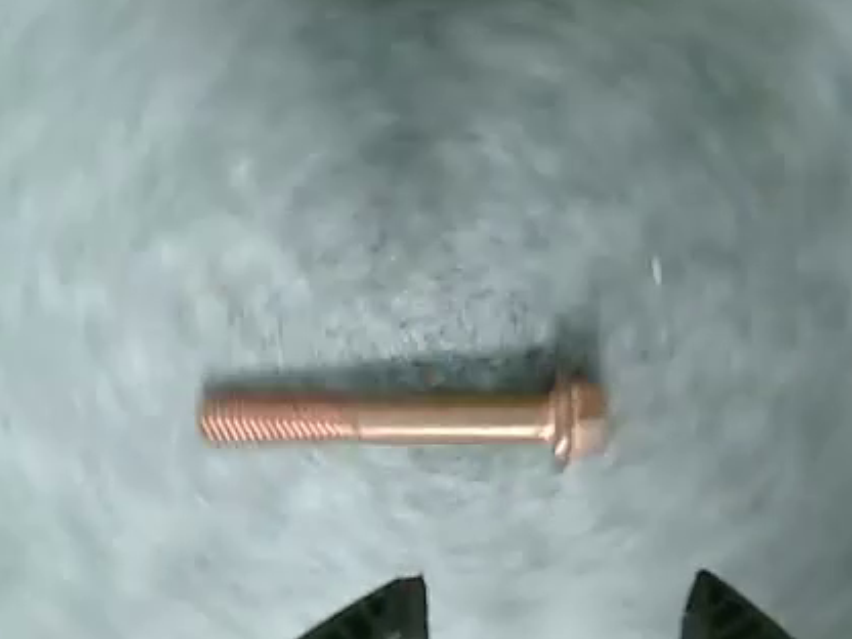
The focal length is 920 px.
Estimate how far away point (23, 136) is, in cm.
15.3
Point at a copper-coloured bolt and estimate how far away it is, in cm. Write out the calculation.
Location: (564, 418)
Endpoints: (199, 420), (605, 420)
Apparent size = 605 − 199 = 406 px
Physical size ≈ 7.8 cm
Distance = focal length × physical size / apparent size = 920 × 7.8 / 406 = 17.7 cm
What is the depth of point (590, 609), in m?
0.20
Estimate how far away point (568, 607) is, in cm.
20.4
